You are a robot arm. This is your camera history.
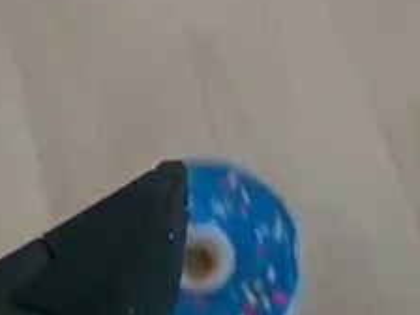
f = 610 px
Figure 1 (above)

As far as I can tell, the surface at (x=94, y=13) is 181 millimeters from the camera.
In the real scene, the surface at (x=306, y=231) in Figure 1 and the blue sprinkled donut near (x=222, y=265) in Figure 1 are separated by 33 millimeters, point to point.
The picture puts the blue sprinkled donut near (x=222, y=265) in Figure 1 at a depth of 148 millimeters.
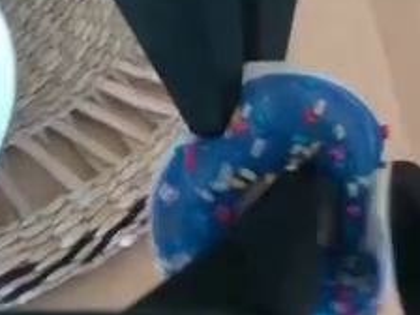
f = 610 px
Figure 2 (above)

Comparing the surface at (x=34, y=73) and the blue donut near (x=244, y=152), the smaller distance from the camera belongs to the blue donut near (x=244, y=152).
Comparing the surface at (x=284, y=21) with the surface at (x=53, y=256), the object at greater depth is the surface at (x=53, y=256).
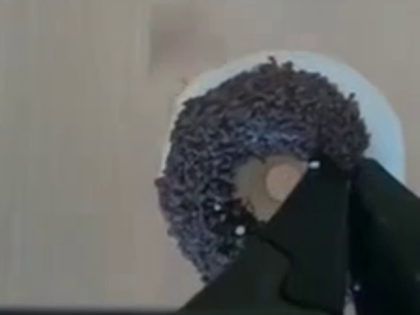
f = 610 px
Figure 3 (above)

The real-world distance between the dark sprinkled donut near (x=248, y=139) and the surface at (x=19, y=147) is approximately 85 millimeters.
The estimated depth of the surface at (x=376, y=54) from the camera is 160 millimeters.
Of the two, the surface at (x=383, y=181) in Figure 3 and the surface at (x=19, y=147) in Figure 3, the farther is the surface at (x=19, y=147) in Figure 3.
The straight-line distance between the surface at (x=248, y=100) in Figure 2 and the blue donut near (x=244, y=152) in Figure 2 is 9 millimeters.
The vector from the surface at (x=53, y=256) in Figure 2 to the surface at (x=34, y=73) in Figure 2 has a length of 86 millimeters.
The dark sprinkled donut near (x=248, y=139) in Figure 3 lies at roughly 113 millimeters from the camera.
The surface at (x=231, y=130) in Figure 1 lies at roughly 175 millimeters from the camera.
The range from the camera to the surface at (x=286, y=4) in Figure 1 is 186 millimeters.
